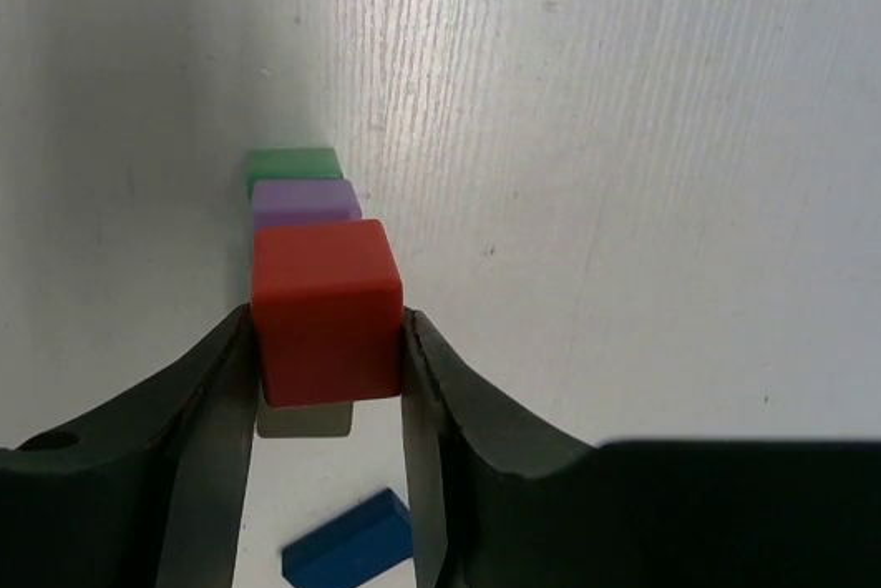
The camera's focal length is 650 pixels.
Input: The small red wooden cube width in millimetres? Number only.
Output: 30
